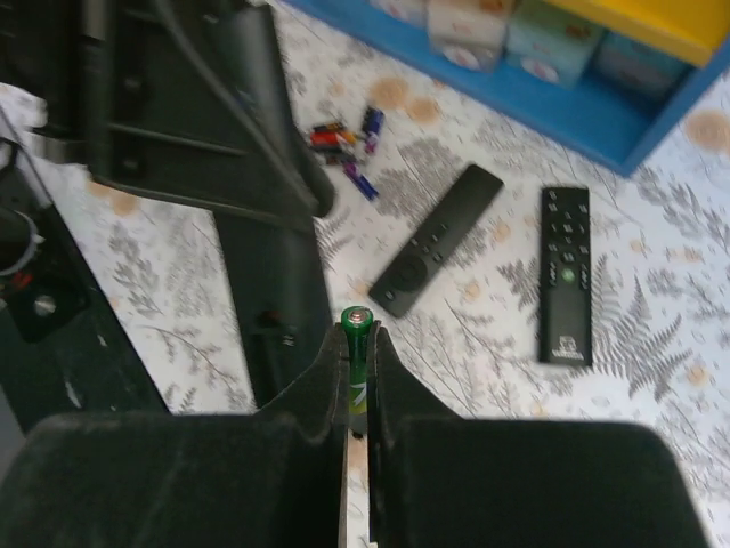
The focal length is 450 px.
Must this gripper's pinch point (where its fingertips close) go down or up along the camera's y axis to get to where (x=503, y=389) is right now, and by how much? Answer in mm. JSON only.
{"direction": "down", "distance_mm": 68}

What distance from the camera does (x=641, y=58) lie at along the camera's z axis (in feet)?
1.183

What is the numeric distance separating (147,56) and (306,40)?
352 millimetres

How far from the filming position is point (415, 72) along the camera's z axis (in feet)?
1.449

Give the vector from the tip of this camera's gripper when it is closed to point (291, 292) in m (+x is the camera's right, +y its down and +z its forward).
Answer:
(-0.030, -0.013, 0.039)

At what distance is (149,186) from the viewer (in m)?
0.174

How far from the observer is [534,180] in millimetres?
396

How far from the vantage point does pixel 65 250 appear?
17.53 inches

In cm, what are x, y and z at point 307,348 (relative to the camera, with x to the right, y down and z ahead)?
(-2.5, 3.0, 19.3)

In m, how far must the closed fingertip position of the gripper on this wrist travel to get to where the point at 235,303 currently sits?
0.076

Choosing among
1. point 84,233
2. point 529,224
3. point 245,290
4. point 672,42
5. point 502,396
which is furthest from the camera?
point 84,233

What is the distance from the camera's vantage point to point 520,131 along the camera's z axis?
1.343 feet

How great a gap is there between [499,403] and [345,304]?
14.9cm

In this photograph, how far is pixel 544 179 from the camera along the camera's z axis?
1.295ft

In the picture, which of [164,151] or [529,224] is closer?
[164,151]

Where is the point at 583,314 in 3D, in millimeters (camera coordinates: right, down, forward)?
(170, 28, 347)

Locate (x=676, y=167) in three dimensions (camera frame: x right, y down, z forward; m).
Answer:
(0.268, -0.096, 0.382)

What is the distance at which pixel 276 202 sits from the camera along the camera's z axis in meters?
0.171

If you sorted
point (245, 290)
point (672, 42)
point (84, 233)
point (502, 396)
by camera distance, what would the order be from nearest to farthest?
point (245, 290), point (672, 42), point (502, 396), point (84, 233)

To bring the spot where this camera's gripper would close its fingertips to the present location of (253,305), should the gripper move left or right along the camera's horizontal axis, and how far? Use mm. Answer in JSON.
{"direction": "left", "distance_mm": 47}

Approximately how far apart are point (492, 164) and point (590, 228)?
0.101 meters

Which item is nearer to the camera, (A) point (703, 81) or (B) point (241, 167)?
(B) point (241, 167)

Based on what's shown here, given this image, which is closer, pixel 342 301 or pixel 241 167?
pixel 241 167

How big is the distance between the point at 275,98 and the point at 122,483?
162 mm

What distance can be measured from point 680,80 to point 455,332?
0.271 metres

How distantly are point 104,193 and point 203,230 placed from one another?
0.400ft

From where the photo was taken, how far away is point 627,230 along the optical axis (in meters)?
0.373
